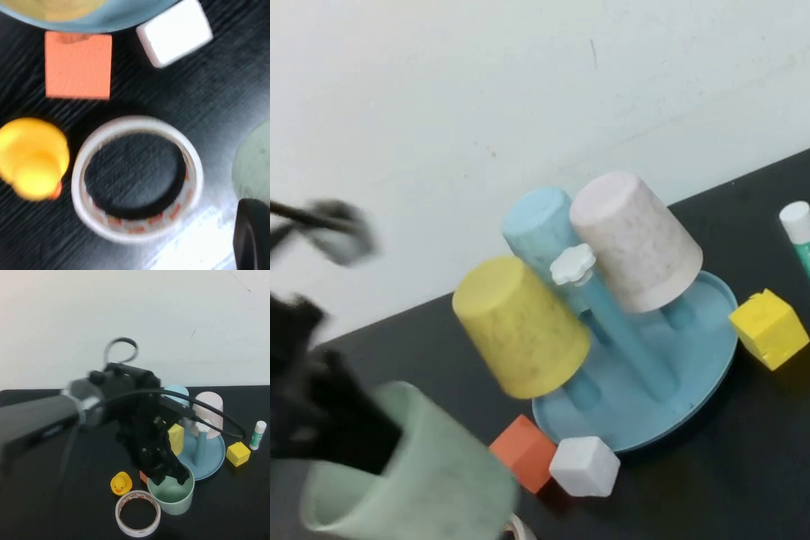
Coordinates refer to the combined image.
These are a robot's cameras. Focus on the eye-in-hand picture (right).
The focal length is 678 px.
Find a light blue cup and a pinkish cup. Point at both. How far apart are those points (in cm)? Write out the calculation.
Light blue cup: at (534, 224), depth ≈ 42.4 cm
Pinkish cup: at (636, 242), depth ≈ 39.7 cm
Gap in the image plane ≈ 6.5 cm
Depth gap = 42.4 - 39.7 = 2.7 cm
Total distance = √(gap in the image plane² + depth gap²) = √(6.5² + 2.7²) = 7.0 cm
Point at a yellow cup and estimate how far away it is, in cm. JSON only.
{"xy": [519, 324], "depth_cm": 36.3}
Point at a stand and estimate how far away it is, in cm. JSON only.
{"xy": [716, 355], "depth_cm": 42.3}
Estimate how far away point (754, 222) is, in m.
0.509
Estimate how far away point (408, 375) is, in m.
0.610
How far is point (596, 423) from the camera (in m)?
0.432
